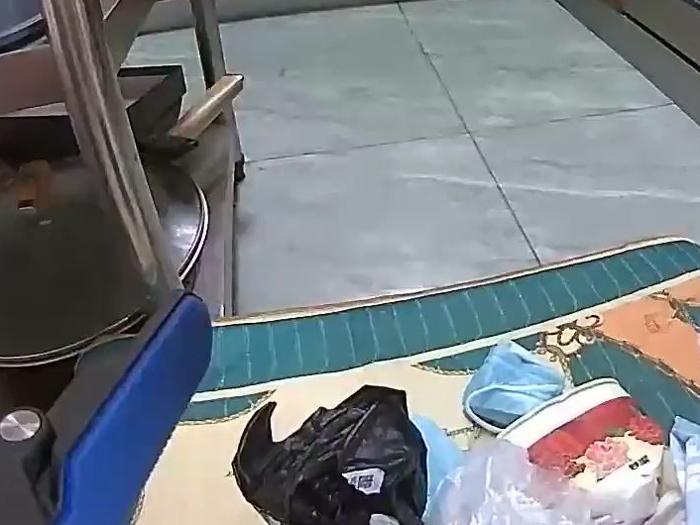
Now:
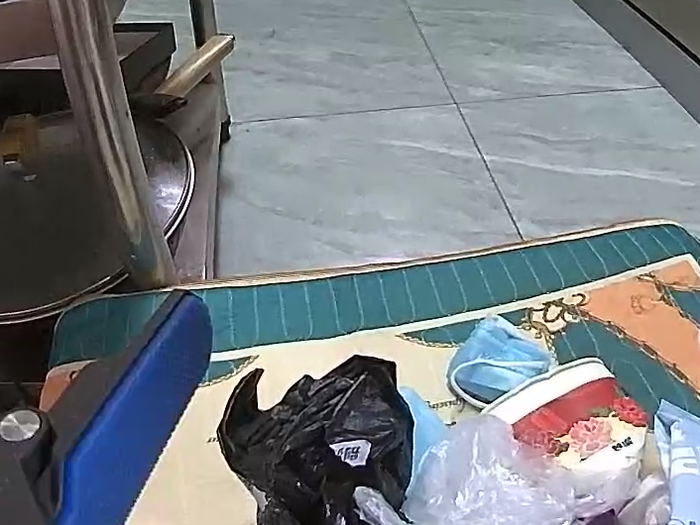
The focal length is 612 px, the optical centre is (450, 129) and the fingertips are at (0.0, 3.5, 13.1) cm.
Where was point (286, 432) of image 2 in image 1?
[299, 462]
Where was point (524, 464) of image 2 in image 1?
[539, 486]
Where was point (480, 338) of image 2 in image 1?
[494, 364]
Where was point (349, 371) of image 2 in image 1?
[361, 402]
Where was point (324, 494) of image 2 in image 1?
[340, 523]
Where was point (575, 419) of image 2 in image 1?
[591, 440]
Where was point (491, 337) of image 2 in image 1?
[505, 363]
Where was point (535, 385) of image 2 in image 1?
[550, 408]
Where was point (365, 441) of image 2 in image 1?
[378, 469]
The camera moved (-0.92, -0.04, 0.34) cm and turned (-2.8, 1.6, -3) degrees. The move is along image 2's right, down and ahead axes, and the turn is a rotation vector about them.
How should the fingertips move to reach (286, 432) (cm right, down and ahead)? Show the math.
In image 1: (299, 462)
Lens distortion: too large to triangulate
Depth by eye ≈ 23.4 cm
Right of the camera ≈ -7.1 cm
Down from the camera ≈ 13.1 cm
Offset = (right, down, depth) - fingertips = (-7.1, 13.1, 23.4) - (0.0, 3.5, 13.1) = (-7.1, 9.6, 10.3) cm
Between the fingers? no
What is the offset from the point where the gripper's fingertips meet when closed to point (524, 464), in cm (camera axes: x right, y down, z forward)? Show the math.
In image 1: (539, 486)
Lens distortion: large, but it has little effect on this depth
Corrected for the turn = (539, 486) rotated by (2.8, -1.6, 3) degrees = (502, 450)
Parallax in x = 502 - 524 = -22 px
Pixels from centre = 502 - 450 = 52 px
Depth = (focal length · move right - pixels from centre · move ahead) / parallax = (612 · (-0.92) - 52 · 0.34) / (-22) = (-563.04 - 17.68) / (-22) = -580.72 / (-22) = 26.4 cm
Right of the camera ≈ 3.6 cm
Down from the camera ≈ 16.3 cm
Offset = (right, down, depth) - fingertips = (3.6, 16.3, 26.4) - (0.0, 3.5, 13.1) = (3.6, 12.8, 13.3) cm
Between the fingers? no
